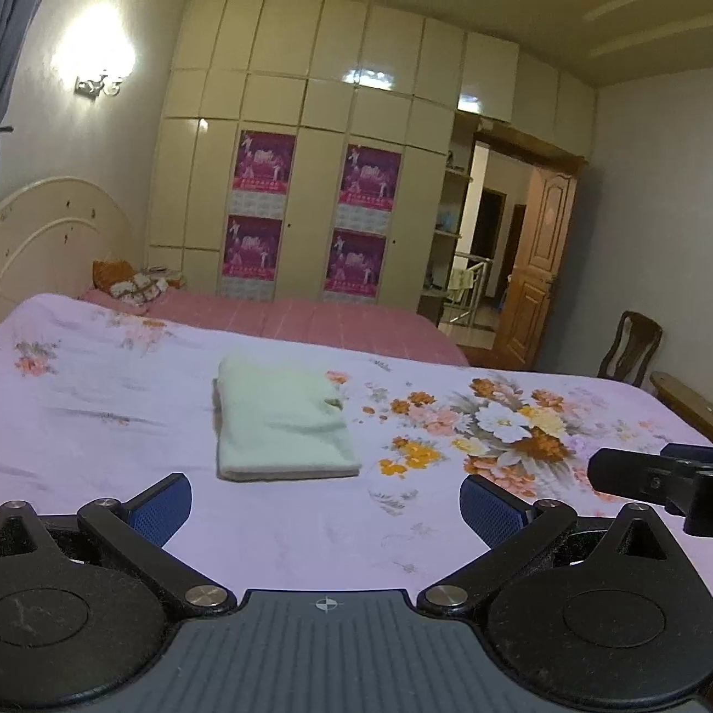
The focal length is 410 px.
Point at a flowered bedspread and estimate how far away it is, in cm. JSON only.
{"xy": [75, 402], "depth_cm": 54.9}
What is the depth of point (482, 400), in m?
0.822
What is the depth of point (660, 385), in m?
1.656
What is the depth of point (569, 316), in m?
2.961
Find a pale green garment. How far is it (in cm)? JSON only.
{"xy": [282, 429], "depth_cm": 55.8}
